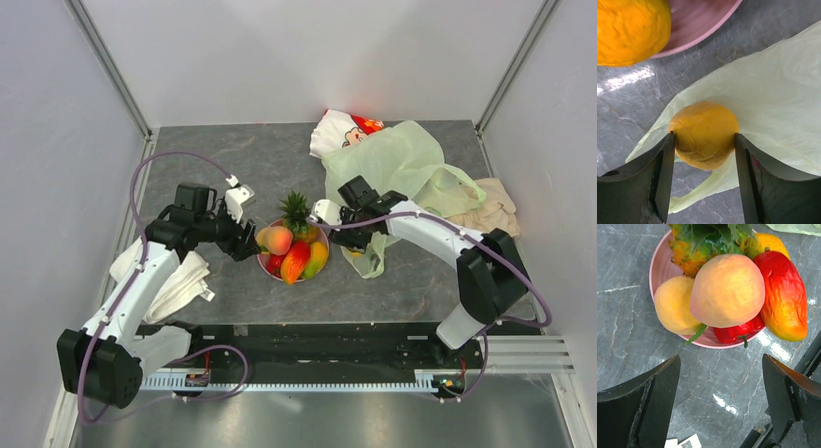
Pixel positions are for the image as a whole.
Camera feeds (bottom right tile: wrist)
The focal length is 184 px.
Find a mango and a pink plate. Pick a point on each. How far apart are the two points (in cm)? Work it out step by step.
Mango: pixel (783, 294), depth ≈ 19.5 cm
Pink plate: pixel (659, 261), depth ≈ 26.4 cm
Offset across the image ≈ 16.9 cm
Depth offset = 26.4 - 19.5 = 6.9 cm
Distance = √(offset across the image² + depth offset²) = √(16.9² + 6.9²) = 18.3 cm
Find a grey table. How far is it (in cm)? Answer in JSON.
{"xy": [613, 331], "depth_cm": 26.9}
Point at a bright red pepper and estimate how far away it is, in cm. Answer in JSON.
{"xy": [734, 332], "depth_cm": 23.3}
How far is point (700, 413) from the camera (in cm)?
29.6
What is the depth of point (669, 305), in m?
0.210
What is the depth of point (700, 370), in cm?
29.6
